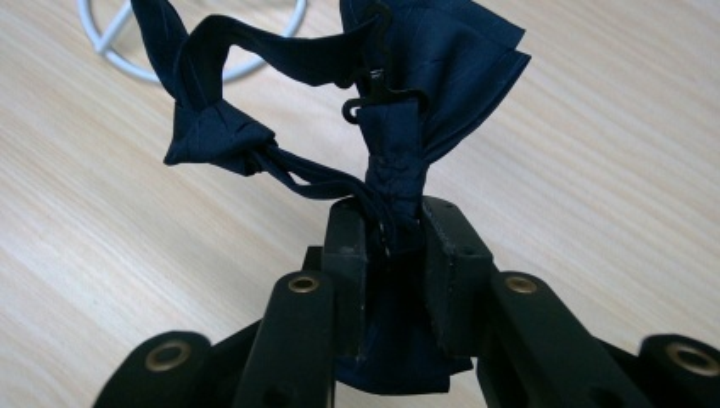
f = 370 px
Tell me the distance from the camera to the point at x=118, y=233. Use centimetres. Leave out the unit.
19.3

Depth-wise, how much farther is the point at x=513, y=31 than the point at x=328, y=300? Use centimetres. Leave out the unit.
2.2

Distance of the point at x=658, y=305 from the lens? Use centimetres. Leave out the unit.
19.9

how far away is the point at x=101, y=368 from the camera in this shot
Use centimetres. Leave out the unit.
17.7

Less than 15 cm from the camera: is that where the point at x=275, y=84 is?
No

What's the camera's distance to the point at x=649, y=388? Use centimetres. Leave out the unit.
5.6

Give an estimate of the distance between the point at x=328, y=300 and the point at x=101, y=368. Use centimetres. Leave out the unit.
17.4

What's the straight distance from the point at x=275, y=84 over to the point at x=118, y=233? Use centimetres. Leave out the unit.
11.9

